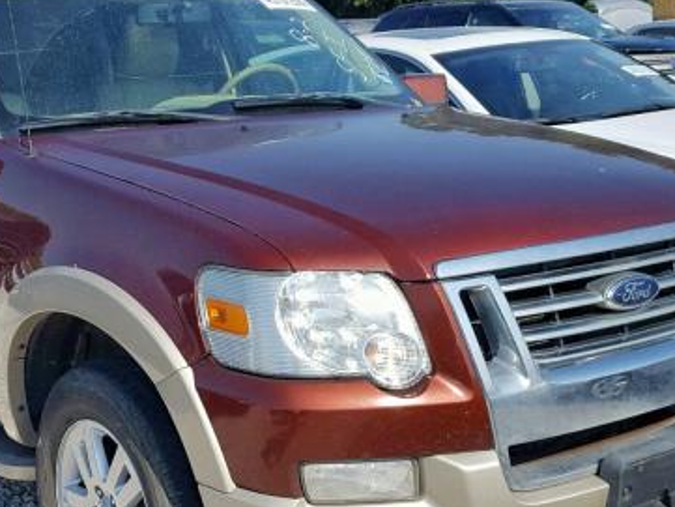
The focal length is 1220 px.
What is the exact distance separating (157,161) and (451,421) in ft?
3.68

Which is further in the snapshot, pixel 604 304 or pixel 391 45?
pixel 391 45

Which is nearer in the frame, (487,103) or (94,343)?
(94,343)

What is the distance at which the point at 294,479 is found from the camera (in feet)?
8.65

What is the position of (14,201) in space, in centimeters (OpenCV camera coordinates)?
(-90, -15, 336)

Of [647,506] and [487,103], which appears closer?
[647,506]

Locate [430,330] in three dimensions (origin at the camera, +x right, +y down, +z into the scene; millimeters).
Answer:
(202, 167, 2673)

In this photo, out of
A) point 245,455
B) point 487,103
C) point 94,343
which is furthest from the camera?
point 487,103

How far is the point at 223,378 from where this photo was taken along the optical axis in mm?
2685

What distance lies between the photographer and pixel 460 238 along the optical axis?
9.07 ft

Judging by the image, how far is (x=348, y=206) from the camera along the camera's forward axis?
114 inches

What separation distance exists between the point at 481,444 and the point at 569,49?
488 cm

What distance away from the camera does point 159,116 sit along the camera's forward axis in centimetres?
376

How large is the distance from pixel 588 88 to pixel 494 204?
4031 mm

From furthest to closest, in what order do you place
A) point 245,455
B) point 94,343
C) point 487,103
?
point 487,103
point 94,343
point 245,455

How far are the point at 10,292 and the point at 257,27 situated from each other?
1508 millimetres

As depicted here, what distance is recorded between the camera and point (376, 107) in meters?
4.15

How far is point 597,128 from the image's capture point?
612 cm

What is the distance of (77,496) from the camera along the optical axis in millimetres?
3236

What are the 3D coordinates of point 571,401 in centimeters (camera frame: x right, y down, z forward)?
(53, 34, 280)

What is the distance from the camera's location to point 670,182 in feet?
10.8

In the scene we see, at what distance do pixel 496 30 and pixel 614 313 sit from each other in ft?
15.4

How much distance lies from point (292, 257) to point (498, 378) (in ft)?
1.73
